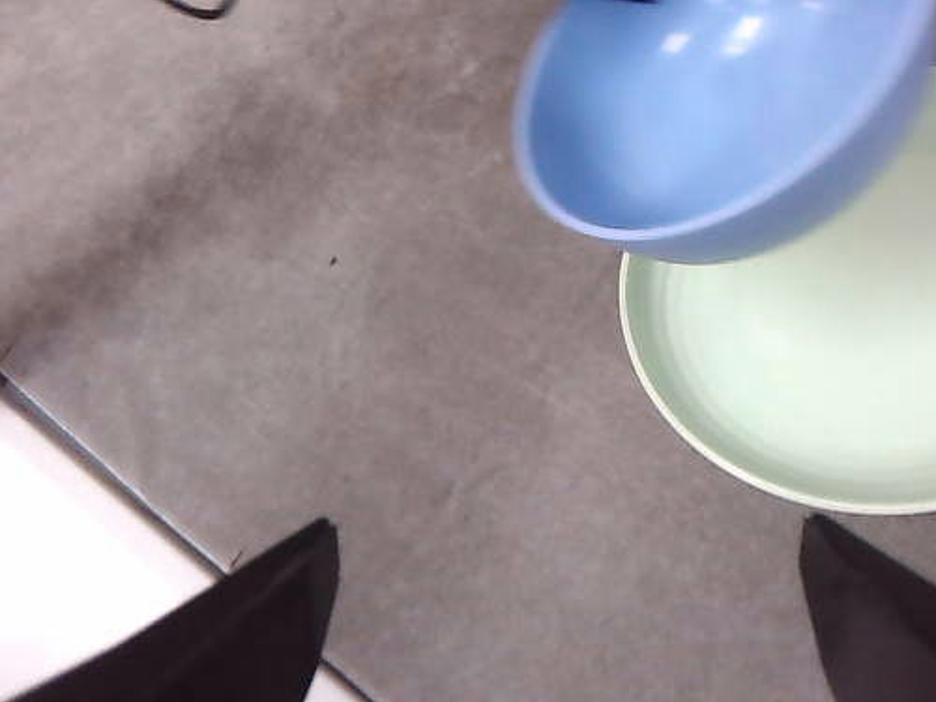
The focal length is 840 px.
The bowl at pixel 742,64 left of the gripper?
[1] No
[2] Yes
1
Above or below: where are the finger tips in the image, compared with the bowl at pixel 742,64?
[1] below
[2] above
1
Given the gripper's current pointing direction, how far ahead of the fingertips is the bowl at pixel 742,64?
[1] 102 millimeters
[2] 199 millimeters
2
